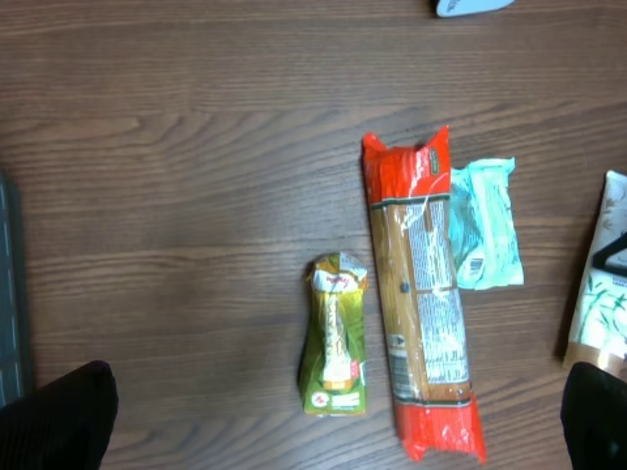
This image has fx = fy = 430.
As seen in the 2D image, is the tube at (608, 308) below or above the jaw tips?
above
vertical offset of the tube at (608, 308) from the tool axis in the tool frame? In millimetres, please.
down by 167
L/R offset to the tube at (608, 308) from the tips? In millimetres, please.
right by 264
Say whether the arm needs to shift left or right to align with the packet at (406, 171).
right
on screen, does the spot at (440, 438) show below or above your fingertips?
below
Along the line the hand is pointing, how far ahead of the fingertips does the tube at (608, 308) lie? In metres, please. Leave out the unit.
0.261
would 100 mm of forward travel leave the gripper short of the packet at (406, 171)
yes
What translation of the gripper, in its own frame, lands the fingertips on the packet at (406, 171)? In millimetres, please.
right by 65, down by 41, forward by 289
